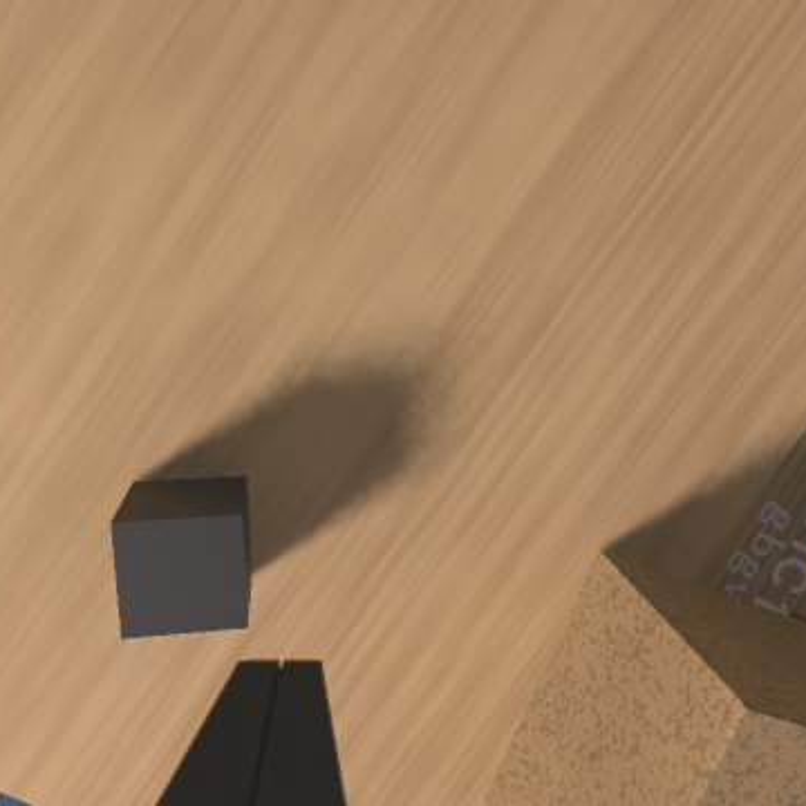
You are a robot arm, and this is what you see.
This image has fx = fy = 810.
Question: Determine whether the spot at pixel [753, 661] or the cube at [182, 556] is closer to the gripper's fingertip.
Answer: cube at [182, 556]

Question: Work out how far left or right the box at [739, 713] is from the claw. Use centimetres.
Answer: 8.5 to the right

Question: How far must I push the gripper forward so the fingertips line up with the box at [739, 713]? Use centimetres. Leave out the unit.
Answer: 3.2

